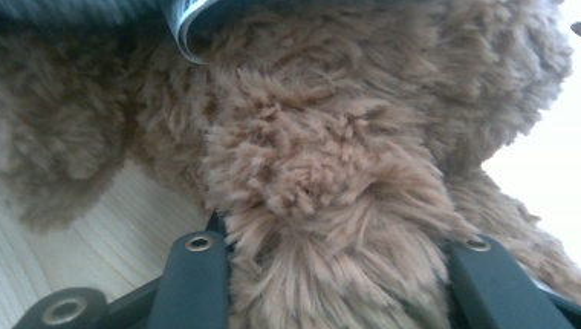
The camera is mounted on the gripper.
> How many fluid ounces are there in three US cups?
Three US cups contain 24 US fluid ounces.
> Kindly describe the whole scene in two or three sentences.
A brown, fluffy plush object fills most of the view, with dark gripper parts bearing round metallic fasteners at the lower edge. A pale surface with a wood-like grain is visible at the lower left, and a bright white area appears on the right. Along the top edge there is a dark, blurry area with a curved, shiny strip hanging from it.
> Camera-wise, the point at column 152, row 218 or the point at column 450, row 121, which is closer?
point at column 450, row 121
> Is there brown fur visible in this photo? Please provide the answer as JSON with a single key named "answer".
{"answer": "yes"}
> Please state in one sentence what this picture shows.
The picture shows a close-up of a brown, furry plush object positioned between the dark fingers of a gripper.
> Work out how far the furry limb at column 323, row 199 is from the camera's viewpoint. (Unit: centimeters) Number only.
7
